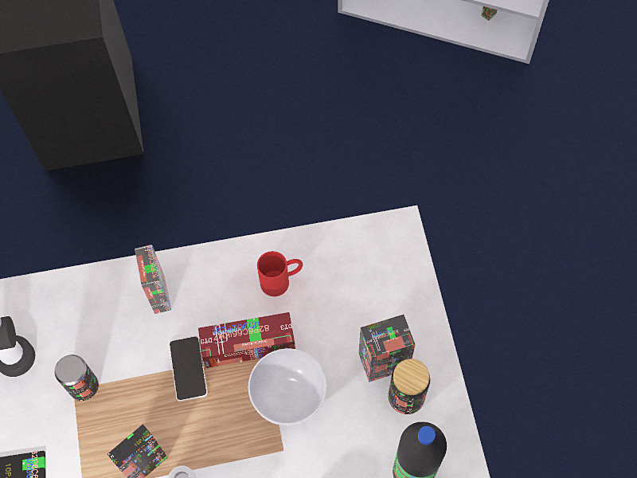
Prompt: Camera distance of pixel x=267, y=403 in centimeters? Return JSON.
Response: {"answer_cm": 202}

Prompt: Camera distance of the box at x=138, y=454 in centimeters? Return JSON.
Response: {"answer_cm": 184}

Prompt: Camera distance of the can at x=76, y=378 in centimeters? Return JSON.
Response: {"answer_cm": 194}

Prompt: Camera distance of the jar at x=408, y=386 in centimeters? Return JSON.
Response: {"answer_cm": 189}

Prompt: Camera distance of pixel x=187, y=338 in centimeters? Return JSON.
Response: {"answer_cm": 209}

